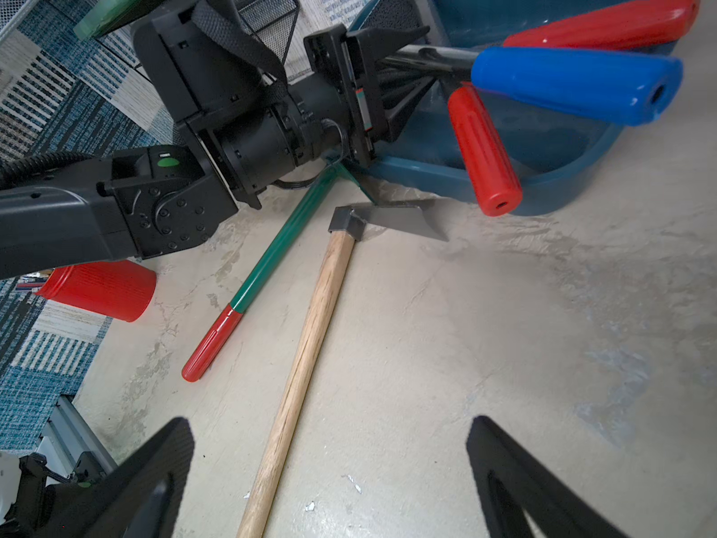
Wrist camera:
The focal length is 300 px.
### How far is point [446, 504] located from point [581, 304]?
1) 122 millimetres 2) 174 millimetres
2

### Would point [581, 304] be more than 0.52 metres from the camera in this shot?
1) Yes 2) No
2

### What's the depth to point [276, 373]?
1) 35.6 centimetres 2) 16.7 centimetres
1

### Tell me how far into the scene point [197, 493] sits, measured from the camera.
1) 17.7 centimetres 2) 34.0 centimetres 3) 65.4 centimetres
2

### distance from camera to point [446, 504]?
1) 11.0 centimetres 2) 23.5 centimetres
2

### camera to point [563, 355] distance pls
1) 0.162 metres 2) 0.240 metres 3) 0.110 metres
2

